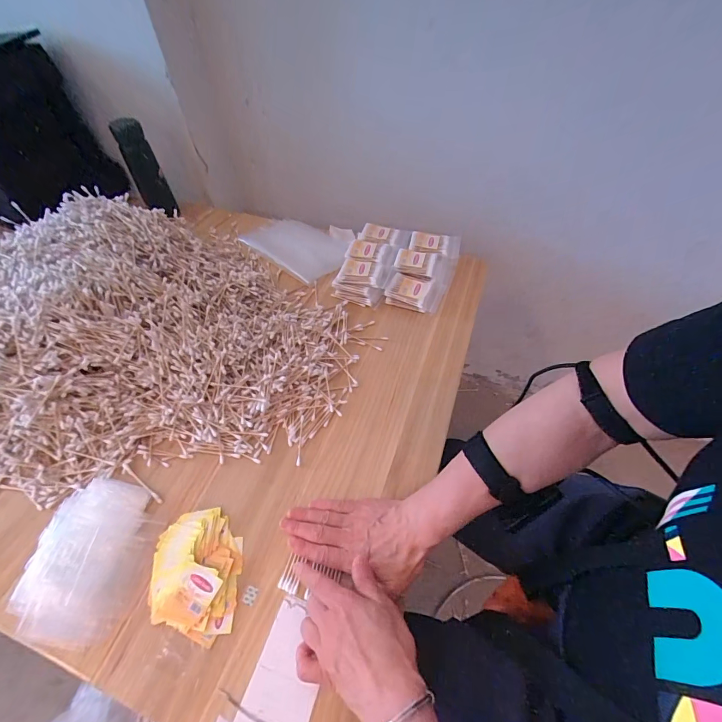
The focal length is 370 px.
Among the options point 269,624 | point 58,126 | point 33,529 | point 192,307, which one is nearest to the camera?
point 269,624

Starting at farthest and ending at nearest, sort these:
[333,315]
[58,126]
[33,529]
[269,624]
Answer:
[58,126] > [333,315] > [33,529] > [269,624]

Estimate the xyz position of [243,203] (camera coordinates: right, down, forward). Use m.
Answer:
(-0.277, -0.372, 0.865)

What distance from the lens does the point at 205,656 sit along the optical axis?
1.184 feet

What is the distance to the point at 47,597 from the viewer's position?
369 millimetres

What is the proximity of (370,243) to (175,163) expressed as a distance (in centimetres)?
51.0

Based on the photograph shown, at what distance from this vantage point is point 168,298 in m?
0.545

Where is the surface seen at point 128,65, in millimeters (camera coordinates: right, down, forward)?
(-443, -561, 696)

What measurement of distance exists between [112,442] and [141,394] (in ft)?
0.232

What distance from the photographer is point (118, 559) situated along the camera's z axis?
0.402m

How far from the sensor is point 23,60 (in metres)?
0.666

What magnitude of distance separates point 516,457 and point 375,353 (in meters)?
0.291

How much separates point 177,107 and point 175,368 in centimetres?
56.4

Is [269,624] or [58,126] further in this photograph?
[58,126]

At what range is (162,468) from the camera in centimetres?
47.4

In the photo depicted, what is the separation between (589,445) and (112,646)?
0.491m

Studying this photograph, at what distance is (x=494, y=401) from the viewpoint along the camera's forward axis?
1087 mm

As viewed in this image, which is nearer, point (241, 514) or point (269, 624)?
point (269, 624)

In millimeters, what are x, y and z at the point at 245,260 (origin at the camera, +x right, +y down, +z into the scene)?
(-222, -194, 705)

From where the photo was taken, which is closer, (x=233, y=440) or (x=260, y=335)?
(x=233, y=440)

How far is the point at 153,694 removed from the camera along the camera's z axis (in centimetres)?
34.3

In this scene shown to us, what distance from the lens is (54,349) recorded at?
0.476 metres

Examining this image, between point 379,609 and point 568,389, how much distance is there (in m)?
0.260
